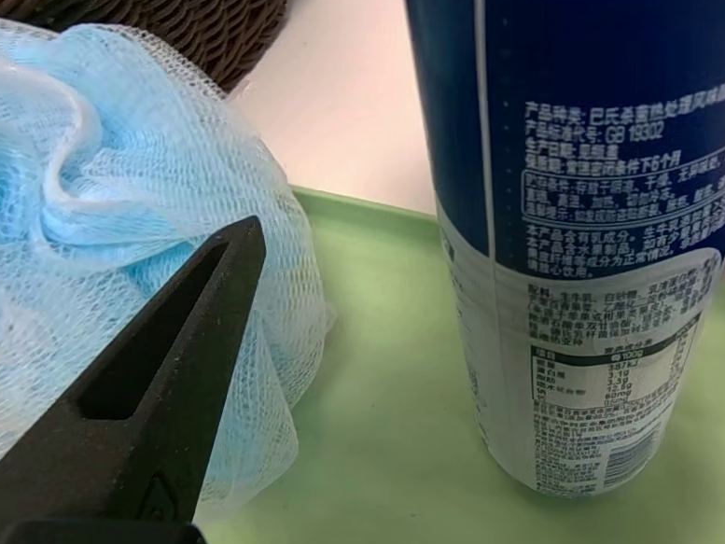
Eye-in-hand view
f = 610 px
What's the range from the camera to point (53, 390) in centimeters? A rough figure will do. Use a full sentence.
Answer: The z-distance from the camera to point (53, 390) is 12 cm.
What's the range from the camera to point (504, 143) in centimeters? A rough figure will do. Use a full sentence.
Answer: The z-distance from the camera to point (504, 143) is 7 cm.
What's the range from the camera to the pouf at pixel (26, 230) in centimeters? A rough figure will do. Use a full sentence.
Answer: The z-distance from the camera to the pouf at pixel (26, 230) is 13 cm.
What's the range from the camera to point (633, 221) in centimeters? A rough figure will do. Use a full sentence.
Answer: The z-distance from the camera to point (633, 221) is 7 cm.
What's the range from the camera to point (373, 215) in centimeters? A rough figure will do. Use a full sentence.
Answer: The z-distance from the camera to point (373, 215) is 24 cm.
What's the range from the camera to point (335, 163) in centimeters? A rough figure will do. Use a full sentence.
Answer: The z-distance from the camera to point (335, 163) is 27 cm.
distance from camera to point (584, 448) in centimeters? A rough figure will do. Use a full sentence.
Answer: As far as I can tell, point (584, 448) is 12 cm from the camera.
